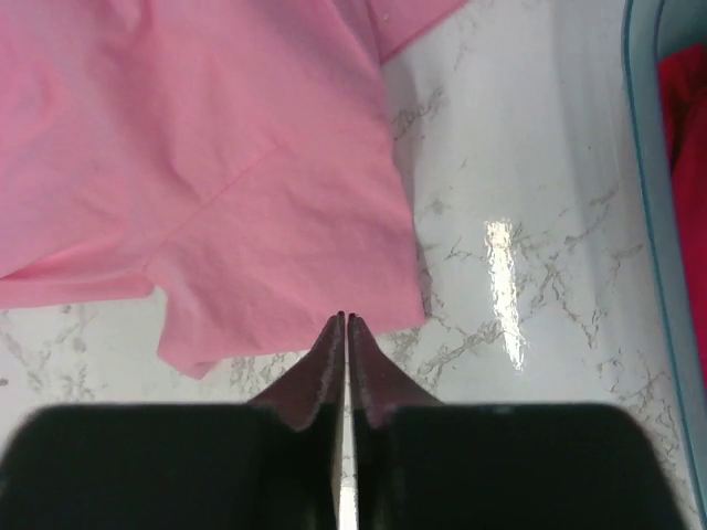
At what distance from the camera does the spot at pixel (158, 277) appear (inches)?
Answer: 11.7 inches
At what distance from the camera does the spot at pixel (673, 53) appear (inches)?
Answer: 8.4 inches
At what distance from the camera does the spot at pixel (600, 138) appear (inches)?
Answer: 9.1 inches
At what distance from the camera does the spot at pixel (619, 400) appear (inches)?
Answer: 10.0 inches
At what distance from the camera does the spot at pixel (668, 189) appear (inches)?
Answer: 6.4 inches
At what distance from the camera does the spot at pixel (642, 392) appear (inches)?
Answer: 9.9 inches
